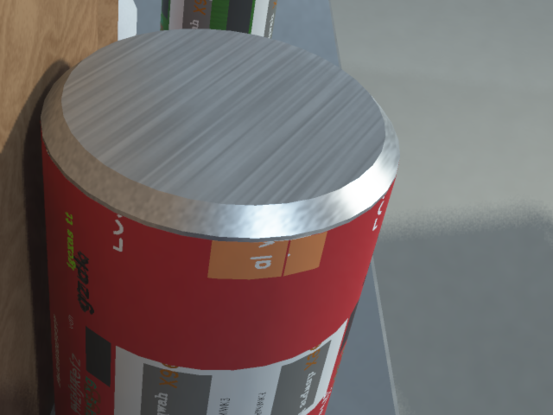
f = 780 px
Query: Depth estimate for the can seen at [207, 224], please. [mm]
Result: 134
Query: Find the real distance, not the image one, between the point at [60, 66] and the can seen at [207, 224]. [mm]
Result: 66
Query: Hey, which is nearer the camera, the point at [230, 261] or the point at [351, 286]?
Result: point at [230, 261]
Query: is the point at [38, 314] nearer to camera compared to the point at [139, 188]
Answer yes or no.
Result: no
